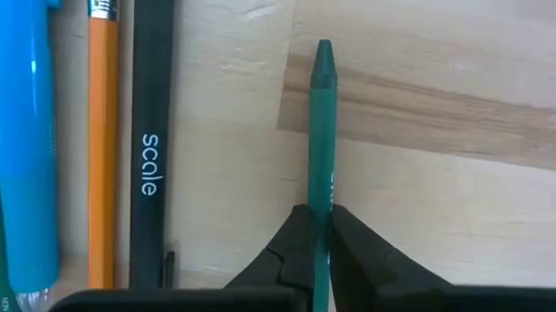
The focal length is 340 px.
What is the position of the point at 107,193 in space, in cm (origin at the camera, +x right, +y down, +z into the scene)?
(-5.2, 1.1, 10.3)

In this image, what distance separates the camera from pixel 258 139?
0.104 m

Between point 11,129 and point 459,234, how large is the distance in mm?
141

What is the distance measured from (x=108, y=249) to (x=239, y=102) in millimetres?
63

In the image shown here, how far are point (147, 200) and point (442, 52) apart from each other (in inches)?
3.86

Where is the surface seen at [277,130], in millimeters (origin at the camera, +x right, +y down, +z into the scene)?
(0, -8, 104)

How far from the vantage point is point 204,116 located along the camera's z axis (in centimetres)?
10.2

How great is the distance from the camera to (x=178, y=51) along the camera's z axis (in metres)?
0.097

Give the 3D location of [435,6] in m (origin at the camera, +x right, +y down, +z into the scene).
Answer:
(0.045, -0.043, 0.097)

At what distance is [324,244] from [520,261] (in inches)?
3.17

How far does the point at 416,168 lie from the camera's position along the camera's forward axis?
0.355 ft

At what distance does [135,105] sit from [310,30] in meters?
0.054

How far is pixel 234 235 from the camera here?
111 mm

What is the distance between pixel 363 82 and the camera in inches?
3.99

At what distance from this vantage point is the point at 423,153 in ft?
0.352

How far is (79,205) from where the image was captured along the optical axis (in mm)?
107

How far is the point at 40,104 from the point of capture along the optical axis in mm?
93

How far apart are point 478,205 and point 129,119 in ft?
0.381
